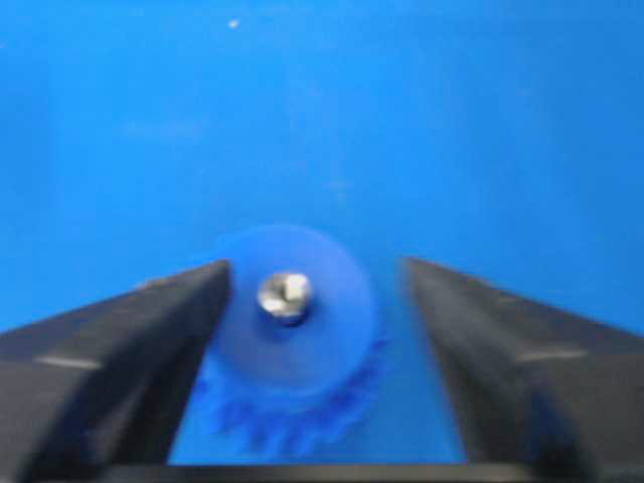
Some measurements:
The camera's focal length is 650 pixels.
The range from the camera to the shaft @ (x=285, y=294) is 0.162 m.
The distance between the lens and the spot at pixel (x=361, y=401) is 0.176 m.
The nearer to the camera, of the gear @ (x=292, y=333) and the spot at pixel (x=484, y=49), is the gear @ (x=292, y=333).
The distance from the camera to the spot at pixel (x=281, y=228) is 0.178 m.
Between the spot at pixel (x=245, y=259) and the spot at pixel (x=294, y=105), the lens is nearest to the spot at pixel (x=245, y=259).
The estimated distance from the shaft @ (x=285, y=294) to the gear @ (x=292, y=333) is 0.011 m.
